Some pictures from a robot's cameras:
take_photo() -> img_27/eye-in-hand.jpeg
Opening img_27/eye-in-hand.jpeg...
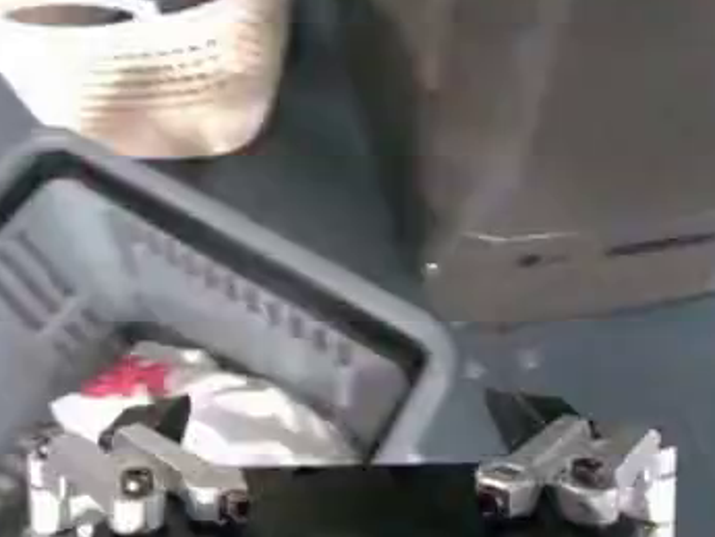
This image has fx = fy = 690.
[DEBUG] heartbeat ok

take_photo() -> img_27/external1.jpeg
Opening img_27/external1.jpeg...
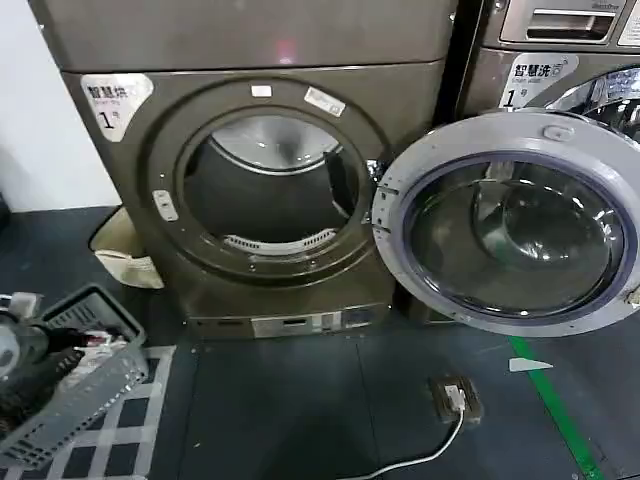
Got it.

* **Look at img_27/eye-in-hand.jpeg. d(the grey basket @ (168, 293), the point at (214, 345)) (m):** 0.05
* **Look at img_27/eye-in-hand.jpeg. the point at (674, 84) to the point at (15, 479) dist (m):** 0.53
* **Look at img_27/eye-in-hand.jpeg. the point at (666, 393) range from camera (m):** 0.58
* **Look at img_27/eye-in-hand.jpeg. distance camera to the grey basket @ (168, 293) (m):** 0.47
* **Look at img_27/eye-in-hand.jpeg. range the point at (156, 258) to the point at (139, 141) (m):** 0.23
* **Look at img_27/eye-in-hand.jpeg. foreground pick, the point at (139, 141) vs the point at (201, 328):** point at (201, 328)
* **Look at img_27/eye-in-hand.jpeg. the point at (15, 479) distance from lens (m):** 0.52
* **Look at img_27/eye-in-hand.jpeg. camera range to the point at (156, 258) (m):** 0.43
